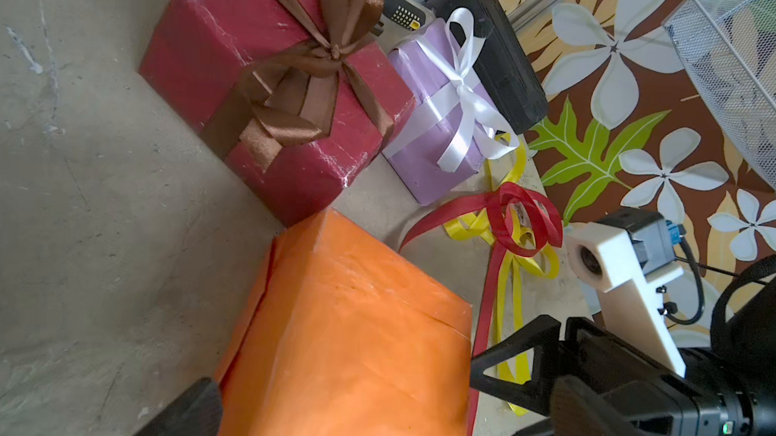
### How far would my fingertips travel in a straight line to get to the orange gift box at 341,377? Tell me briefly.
Around 0.073 metres to the orange gift box at 341,377.

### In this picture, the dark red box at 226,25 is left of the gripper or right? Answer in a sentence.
That's left.

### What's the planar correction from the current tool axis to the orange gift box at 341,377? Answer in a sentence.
The in-plane displacement from the gripper axis to the orange gift box at 341,377 amounts to 0.024 metres left and 0.052 metres down.

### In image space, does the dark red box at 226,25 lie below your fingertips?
No.

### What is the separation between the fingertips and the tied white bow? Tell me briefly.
0.286 metres away.

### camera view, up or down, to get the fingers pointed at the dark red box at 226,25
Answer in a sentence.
Head up to aim at the dark red box at 226,25.

